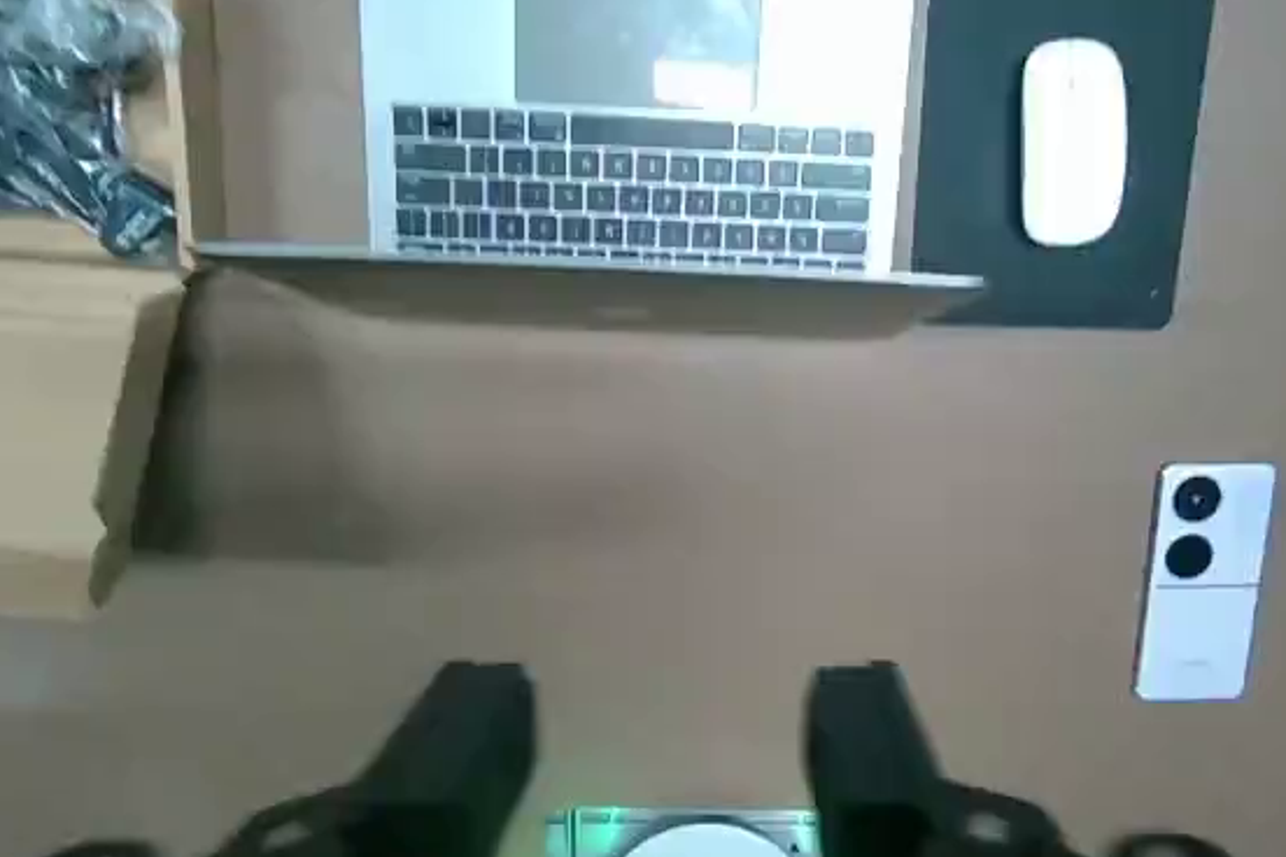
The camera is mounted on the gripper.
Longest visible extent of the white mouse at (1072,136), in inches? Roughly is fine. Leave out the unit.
5
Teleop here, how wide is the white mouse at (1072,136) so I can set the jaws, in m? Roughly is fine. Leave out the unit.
0.06
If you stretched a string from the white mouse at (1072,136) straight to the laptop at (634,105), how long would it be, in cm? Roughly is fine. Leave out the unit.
25
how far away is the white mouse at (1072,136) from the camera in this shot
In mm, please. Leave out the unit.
502
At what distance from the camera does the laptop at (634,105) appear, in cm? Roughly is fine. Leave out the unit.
51
